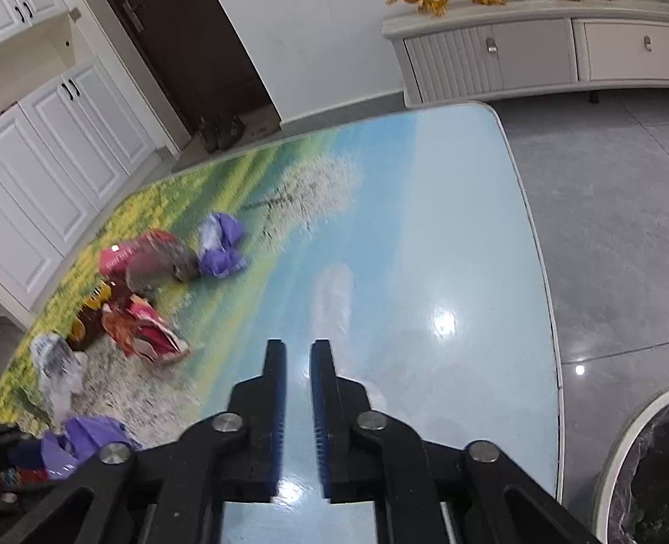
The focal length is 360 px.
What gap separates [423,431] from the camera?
6.04 inches

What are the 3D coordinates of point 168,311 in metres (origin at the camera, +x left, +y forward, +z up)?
(0.138, 0.281, -0.034)

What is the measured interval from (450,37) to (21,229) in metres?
1.981

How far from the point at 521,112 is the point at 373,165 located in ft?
3.799

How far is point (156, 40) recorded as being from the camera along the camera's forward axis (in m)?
1.792

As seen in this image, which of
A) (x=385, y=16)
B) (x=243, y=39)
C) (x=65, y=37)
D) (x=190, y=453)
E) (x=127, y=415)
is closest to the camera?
(x=190, y=453)

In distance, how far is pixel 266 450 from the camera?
0.233ft

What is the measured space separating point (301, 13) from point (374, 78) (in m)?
0.403

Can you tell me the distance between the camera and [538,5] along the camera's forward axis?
31.00 inches

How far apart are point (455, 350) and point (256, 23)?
1512mm

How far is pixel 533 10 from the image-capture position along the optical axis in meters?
0.763

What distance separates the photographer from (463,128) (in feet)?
1.002

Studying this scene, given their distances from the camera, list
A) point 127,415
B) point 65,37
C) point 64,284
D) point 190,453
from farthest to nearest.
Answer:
point 65,37, point 64,284, point 127,415, point 190,453

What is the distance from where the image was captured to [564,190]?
81.8 cm

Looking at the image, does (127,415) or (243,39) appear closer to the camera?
(127,415)

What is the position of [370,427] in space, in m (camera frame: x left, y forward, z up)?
(-0.009, 0.077, -0.035)

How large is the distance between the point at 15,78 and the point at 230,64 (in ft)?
4.625

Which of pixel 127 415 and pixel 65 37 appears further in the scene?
pixel 65 37

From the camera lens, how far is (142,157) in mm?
2071

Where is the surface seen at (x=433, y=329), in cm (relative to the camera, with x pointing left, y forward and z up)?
(-5.3, 18.9, -3.1)

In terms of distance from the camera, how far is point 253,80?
1.967 meters

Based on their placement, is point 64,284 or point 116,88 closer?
point 64,284
